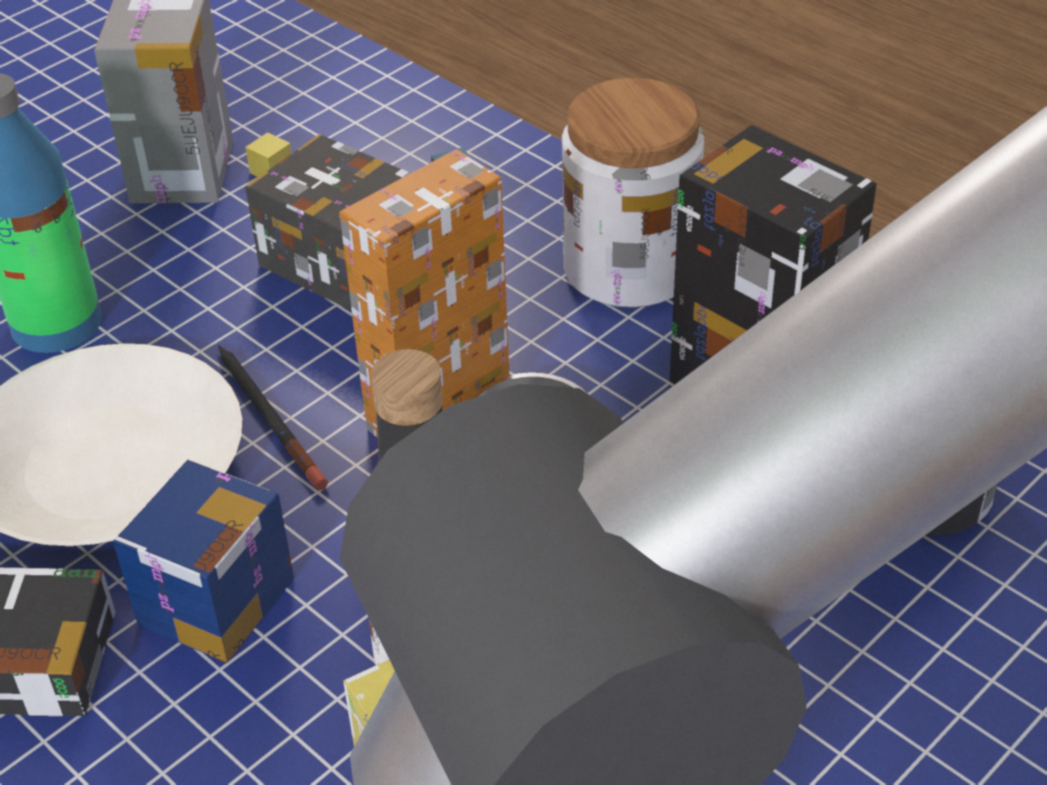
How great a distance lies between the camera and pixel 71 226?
1.04m

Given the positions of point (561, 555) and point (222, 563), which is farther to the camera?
point (222, 563)

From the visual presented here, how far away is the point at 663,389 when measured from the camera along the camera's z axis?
1.04 m

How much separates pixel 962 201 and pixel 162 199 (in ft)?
2.75

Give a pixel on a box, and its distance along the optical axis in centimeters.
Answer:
(166,99), 113.2 centimeters

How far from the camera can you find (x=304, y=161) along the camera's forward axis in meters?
1.11

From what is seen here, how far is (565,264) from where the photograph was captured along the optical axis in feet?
3.63

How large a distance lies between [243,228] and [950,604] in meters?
0.55

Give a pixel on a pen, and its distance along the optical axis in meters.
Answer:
(273, 419), 1.014 meters

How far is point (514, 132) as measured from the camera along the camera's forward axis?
1.25m

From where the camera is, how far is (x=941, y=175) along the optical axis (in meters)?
2.36

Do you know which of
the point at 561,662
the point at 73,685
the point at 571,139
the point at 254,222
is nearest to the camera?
the point at 561,662

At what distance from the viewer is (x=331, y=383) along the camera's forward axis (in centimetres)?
105.0

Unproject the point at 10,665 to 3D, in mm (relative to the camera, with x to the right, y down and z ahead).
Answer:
(-261, 139, 846)

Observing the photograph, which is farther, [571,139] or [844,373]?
[571,139]

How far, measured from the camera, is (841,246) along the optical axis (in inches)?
36.47

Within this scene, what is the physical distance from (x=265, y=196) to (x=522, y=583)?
685 mm

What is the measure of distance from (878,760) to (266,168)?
2.040 ft

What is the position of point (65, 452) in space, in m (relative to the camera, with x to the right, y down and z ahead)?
(-0.278, 0.036, 1.005)
